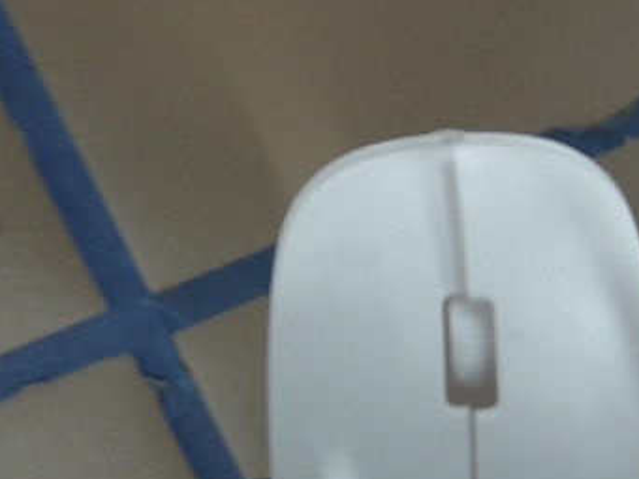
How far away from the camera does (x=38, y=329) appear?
20.0 centimetres

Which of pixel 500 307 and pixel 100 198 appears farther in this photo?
pixel 100 198

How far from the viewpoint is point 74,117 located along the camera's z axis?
0.618 feet

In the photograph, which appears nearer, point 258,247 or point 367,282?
point 367,282

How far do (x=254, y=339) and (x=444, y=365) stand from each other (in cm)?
8.5

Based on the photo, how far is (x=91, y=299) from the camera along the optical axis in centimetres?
19.8

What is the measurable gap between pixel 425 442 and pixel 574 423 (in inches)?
0.85

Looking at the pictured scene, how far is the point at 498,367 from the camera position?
4.84 inches

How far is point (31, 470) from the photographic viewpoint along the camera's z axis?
8.19 inches

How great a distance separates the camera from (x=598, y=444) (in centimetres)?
12.5

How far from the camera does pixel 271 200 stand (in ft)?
0.63

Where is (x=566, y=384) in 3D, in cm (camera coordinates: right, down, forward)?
(3.5, 2.1, 12.3)

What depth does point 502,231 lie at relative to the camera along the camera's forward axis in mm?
122

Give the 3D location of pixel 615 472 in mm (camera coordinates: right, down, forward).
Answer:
(43, 34, 125)

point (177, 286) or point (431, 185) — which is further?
point (177, 286)

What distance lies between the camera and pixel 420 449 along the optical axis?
124 mm

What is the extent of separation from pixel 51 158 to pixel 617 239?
12.2cm

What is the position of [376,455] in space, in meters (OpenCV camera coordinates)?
(0.008, 0.031, 0.125)

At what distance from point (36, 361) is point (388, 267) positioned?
110 millimetres

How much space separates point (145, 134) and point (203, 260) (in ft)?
0.10

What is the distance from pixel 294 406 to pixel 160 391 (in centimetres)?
8.6
